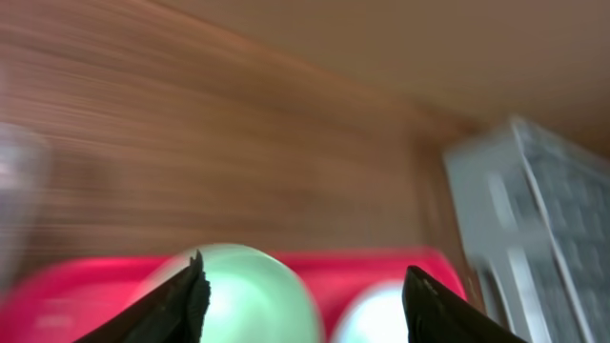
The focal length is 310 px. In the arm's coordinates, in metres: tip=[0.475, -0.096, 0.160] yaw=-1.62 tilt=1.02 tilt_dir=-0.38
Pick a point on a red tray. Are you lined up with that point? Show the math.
Red tray: at (64, 301)
Spot straight below the gripper: (194, 311)
Offset right in the picture ≈ -0.081 m
Offset up in the picture ≈ 0.002 m
Picture right, in the arm's axes = (cos(yaw), sin(yaw)) = (cos(-1.62), sin(-1.62)) = (-0.049, -0.999)
Picture up, in the arm's axes = (-sin(yaw), cos(yaw)) = (0.999, -0.049)
Move = offset right · picture right + offset up · picture up = -0.081 · (-0.049, -0.999) + 0.002 · (0.999, -0.049) = (0.006, 0.081) m
Target = tip + move = (0.475, -0.096) + (0.006, 0.081) = (0.481, -0.015) m
Distance to move = √(0.006² + 0.081²) = 0.081 m
Lined up (within 0.02 m)? 0.081 ≥ 0.02, so no
